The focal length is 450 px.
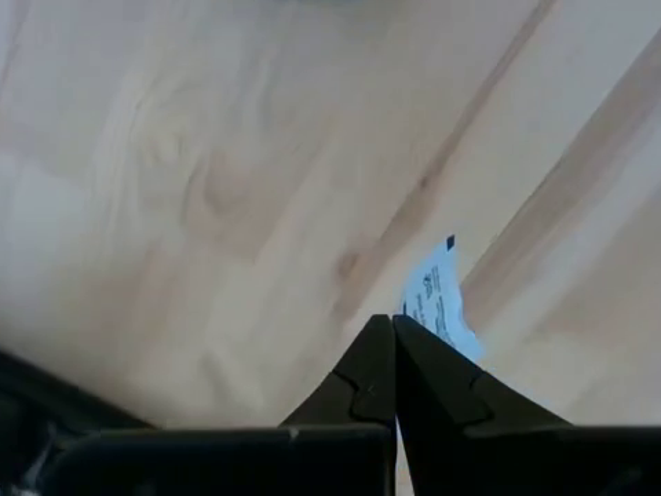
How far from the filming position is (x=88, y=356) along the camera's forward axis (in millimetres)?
265

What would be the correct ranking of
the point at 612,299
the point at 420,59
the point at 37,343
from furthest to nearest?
the point at 37,343
the point at 612,299
the point at 420,59

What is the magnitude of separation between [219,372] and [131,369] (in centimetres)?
5.3

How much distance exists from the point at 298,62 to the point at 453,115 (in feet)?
0.235

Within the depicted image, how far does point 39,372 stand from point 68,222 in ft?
0.284

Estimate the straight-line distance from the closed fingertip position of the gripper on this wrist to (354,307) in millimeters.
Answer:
127

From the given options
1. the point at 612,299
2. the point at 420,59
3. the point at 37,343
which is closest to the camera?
the point at 420,59

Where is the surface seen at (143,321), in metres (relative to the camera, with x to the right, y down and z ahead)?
(-0.104, 0.041, 0.251)

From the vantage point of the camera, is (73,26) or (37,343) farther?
(37,343)

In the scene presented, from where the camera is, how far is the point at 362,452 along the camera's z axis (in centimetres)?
3.5

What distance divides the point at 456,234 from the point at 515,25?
9.3 centimetres

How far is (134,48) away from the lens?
0.652 feet

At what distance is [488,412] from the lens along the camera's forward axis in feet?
0.196

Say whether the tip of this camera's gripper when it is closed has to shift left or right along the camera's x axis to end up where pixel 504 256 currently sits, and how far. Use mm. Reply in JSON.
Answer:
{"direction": "right", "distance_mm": 72}

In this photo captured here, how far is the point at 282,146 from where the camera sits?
0.208m

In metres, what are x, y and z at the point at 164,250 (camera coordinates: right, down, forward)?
(-0.086, 0.001, 0.234)

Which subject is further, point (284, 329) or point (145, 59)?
point (284, 329)

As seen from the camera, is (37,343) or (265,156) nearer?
(265,156)

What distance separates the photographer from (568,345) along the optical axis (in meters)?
0.230

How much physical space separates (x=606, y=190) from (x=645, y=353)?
0.312ft

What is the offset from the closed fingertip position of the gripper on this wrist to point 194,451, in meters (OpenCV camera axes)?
(-0.025, -0.004, -0.074)

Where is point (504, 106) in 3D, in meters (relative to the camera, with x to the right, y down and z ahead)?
(0.076, -0.062, 0.192)

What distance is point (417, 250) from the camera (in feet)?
0.721

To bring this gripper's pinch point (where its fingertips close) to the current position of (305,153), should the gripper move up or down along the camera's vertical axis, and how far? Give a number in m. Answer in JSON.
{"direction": "up", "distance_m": 0.064}

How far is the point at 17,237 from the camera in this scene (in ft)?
0.787

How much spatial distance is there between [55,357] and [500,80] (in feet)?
0.930

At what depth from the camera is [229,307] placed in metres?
0.243
